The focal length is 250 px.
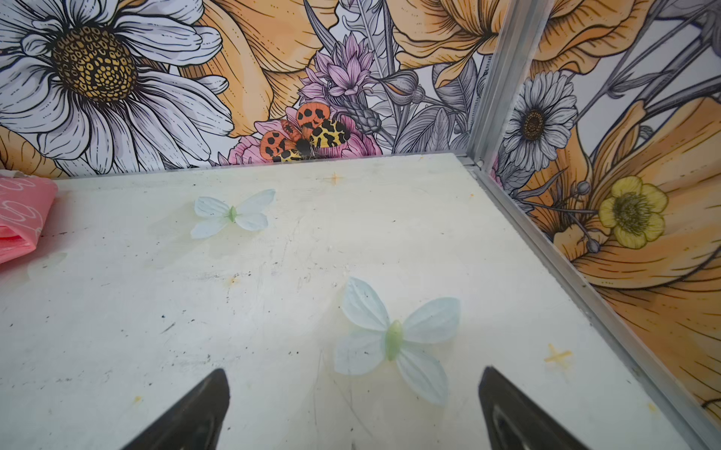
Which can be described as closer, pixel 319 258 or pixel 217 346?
pixel 217 346

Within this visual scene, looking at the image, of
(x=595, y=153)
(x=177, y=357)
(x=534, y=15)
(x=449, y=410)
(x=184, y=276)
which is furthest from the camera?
(x=534, y=15)

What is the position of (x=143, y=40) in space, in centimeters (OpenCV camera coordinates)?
(-26.7, -23.7, 32.2)

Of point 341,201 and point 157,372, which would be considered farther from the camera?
point 341,201

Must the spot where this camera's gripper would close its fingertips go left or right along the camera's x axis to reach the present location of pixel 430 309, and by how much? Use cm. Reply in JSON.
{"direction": "right", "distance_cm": 6.9}

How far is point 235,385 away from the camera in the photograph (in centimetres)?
18.1

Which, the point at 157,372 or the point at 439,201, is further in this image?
the point at 439,201

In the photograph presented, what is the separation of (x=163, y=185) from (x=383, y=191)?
12.53 inches

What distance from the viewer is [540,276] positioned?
24.4cm

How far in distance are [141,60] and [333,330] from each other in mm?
414

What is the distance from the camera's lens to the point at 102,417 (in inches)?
6.62

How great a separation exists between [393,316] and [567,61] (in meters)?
0.352

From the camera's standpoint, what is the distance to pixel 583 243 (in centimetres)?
30.0

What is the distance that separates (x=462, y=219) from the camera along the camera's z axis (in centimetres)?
30.5

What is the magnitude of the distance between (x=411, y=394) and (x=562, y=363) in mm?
119

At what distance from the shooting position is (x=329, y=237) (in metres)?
0.285

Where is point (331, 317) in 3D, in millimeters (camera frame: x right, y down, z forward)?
(-19, 64, 218)

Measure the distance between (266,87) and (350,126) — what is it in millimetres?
137

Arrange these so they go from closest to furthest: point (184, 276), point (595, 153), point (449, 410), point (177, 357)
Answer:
1. point (449, 410)
2. point (177, 357)
3. point (184, 276)
4. point (595, 153)

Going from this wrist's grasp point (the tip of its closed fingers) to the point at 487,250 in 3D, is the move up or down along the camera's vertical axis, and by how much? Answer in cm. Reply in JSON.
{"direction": "up", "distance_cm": 3.8}

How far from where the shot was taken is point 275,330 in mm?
210

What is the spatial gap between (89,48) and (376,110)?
1.261ft

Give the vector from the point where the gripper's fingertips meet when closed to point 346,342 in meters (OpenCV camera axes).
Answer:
(-0.004, 0.028, 0.108)

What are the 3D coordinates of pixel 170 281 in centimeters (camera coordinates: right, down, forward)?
(-17.8, 3.9, 24.6)

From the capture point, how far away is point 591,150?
0.923 feet

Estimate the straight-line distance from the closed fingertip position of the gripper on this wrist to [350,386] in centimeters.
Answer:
9.8

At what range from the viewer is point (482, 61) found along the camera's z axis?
1.254ft
